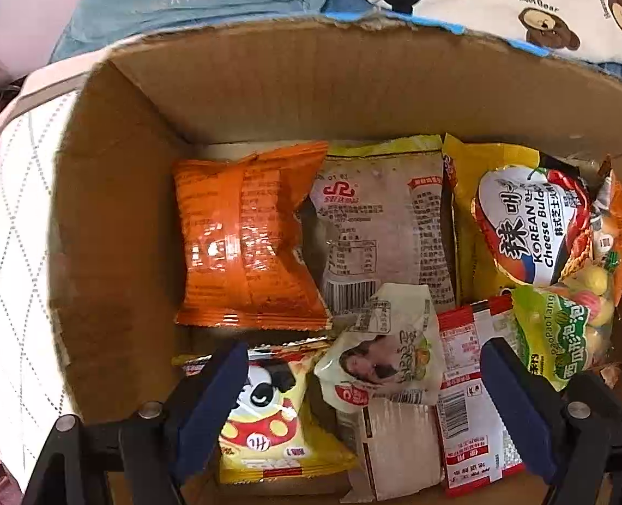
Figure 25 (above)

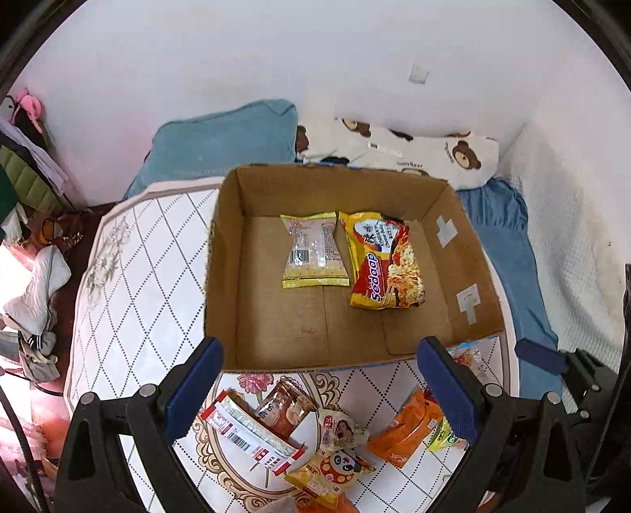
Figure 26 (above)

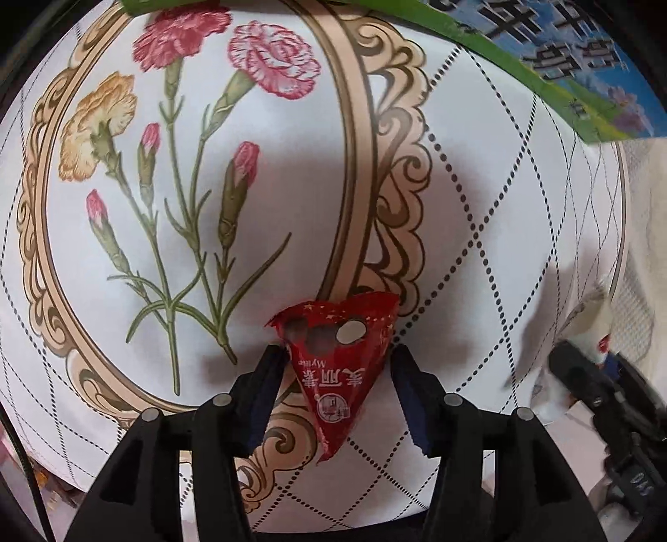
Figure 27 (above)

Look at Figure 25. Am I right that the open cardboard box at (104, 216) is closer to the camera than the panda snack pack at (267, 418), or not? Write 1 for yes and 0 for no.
1
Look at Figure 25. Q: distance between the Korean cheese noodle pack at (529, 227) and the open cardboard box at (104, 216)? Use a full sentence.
In the real scene, the Korean cheese noodle pack at (529, 227) and the open cardboard box at (104, 216) are separated by 20.9 cm, point to point.
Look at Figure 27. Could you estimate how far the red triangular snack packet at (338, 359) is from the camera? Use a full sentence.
The distance between the lens and the red triangular snack packet at (338, 359) is 8.9 cm.
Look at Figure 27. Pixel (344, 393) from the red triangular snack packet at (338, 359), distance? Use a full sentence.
distance from pixel (344, 393) to the red triangular snack packet at (338, 359) is roughly 1.5 cm
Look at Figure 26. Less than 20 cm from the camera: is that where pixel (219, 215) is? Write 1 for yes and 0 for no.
0
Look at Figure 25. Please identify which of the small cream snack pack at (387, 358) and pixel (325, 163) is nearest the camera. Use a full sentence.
Of the two, the small cream snack pack at (387, 358) and pixel (325, 163), the one nearest the camera is the small cream snack pack at (387, 358).
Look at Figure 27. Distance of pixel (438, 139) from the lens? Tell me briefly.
The distance between the lens and pixel (438, 139) is 8.2 cm.
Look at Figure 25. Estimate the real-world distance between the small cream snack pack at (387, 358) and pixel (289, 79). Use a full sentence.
As the crow flies, the small cream snack pack at (387, 358) to pixel (289, 79) is 12.7 cm.
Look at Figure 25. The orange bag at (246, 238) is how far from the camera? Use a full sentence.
The orange bag at (246, 238) appears at a camera distance of 14.5 cm.
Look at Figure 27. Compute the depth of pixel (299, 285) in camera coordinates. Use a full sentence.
Seen from the camera, pixel (299, 285) lies at a depth of 9.0 cm.
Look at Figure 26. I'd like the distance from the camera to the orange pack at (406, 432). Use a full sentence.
The range from the camera to the orange pack at (406, 432) is 25.4 cm.
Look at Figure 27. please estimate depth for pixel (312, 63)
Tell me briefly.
The camera sees pixel (312, 63) at a depth of 6.6 cm.
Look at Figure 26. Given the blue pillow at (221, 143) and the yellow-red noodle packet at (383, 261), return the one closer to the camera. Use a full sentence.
Of the blue pillow at (221, 143) and the yellow-red noodle packet at (383, 261), the lower depth value goes to the yellow-red noodle packet.
